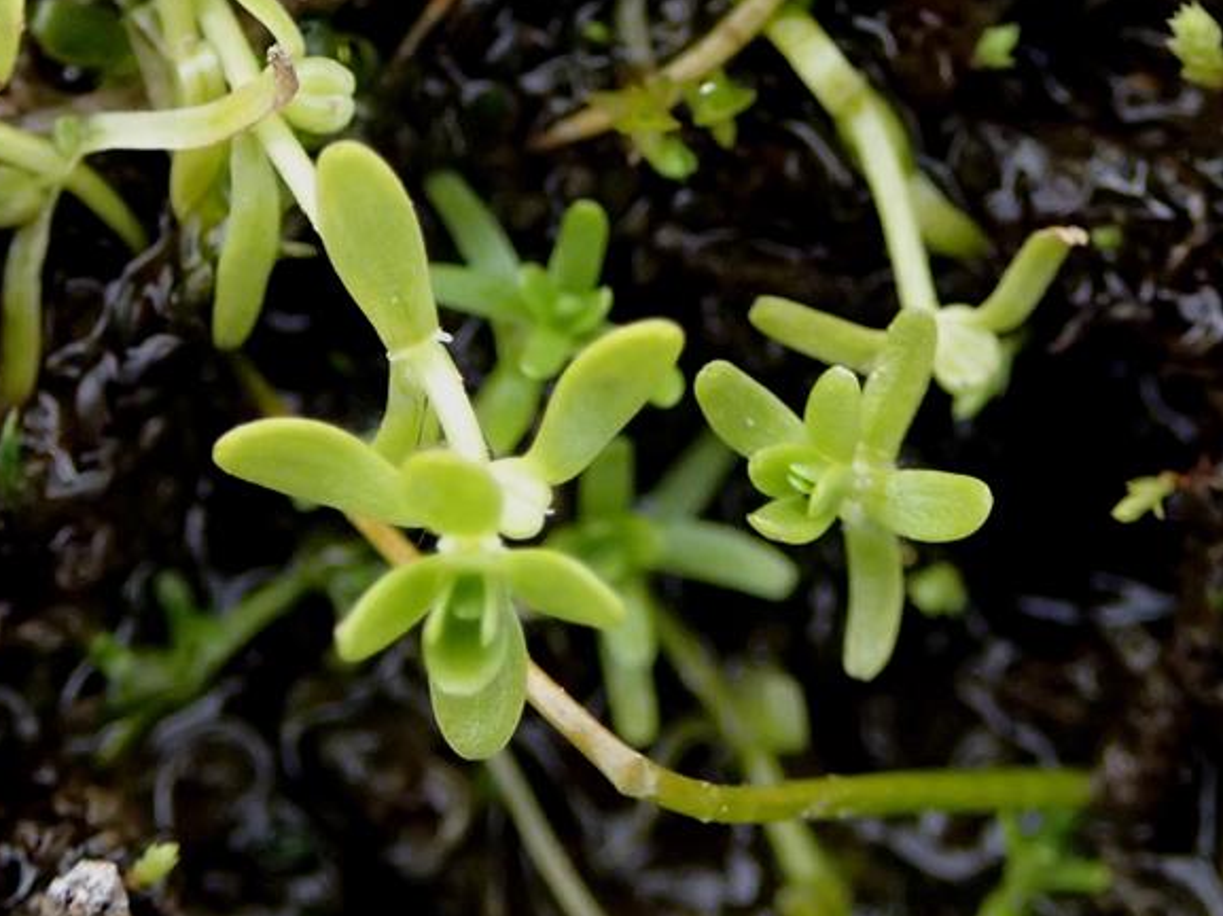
1. Quick one: depth of the plant stem at x=785, y=794 (meters)? Round it.
about 0.08 metres
